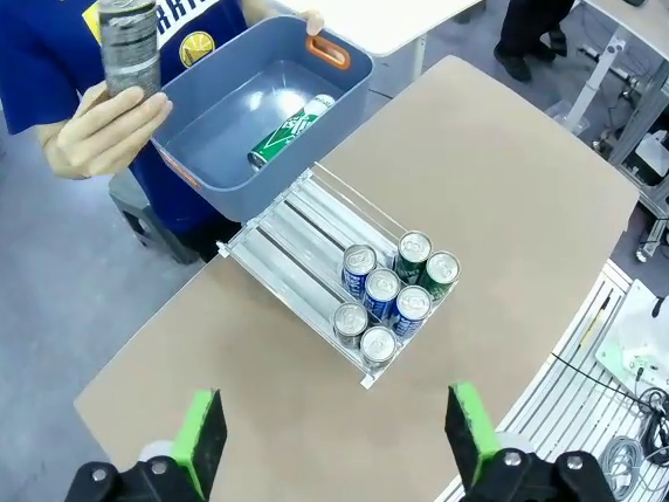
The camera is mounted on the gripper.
Q1. Along the viewing direction, how far away is the point at (511, 94)? Round it.
A1. 92 centimeters.

Q2. From where the camera is, is the point at (595, 366) the more distant one compared to the point at (57, 448)?
A2. No.

Q3. From where this photo was taken, how far away is the point at (18, 335)? Round it.
A3. 163 centimeters.

Q4. Check which of the point at (117, 75) and the point at (40, 490) is farther from the camera.
A4. The point at (40, 490).

Q5. From the camera, how far is the point at (319, 378)? Round it.
A5. 70 centimeters.

Q6. How far is the point at (117, 75) located from the point at (18, 335)? Round it.
A6. 197 centimeters.

